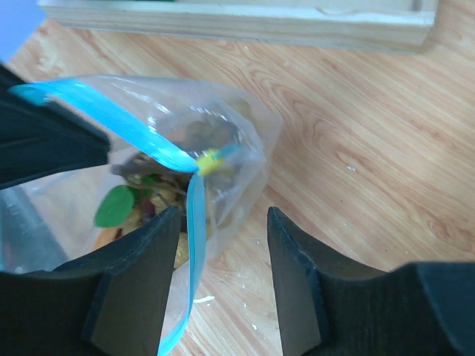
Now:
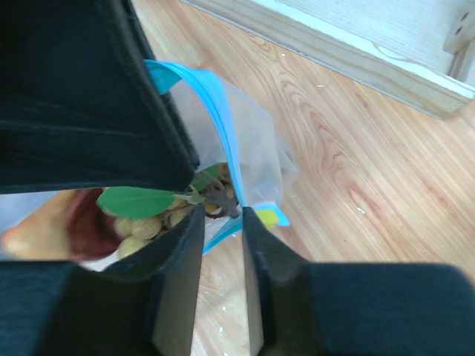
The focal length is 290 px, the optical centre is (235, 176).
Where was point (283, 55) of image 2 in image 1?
[246, 48]
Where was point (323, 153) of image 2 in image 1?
[302, 125]
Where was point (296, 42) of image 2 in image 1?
[252, 33]
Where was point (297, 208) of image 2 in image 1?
[289, 183]
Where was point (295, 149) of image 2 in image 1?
[275, 129]
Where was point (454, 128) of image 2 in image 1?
[435, 58]
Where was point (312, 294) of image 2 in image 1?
on the gripper
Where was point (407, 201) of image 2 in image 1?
[398, 146]
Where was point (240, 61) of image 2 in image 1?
[210, 67]
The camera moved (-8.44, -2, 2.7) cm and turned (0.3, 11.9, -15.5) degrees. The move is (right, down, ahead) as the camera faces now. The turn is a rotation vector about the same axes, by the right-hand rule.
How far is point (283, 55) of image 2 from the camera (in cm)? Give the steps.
In image 1: (246, 48)
Lens distortion: small
Corrected for the turn = (246, 48) rotated by (-0.3, -11.9, 15.5) degrees = (220, 49)
Shift in x = 220 - 283 = -63 px
Pixels from centre = 220 - 235 = -15 px
Depth = (focal length · move right - pixels from centre · move ahead) / shift = (290 · (-8.44) - (-15) · 2.7) / (-63) = (-2447.6 - (-40.5)) / (-63) = -2407.1 / (-63) = 38.2 cm
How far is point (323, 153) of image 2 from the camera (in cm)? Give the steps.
In image 1: (302, 125)
Lens distortion: small
Corrected for the turn = (302, 125) rotated by (-0.3, -11.9, 15.5) degrees = (252, 139)
Shift in x = 252 - 323 = -71 px
Pixels from centre = 252 - 235 = 17 px
Depth = (focal length · move right - pixels from centre · move ahead) / shift = (290 · (-8.44) - 17 · 2.7) / (-71) = (-2447.6 - 45.9) / (-71) = -2493.5 / (-71) = 35.1 cm
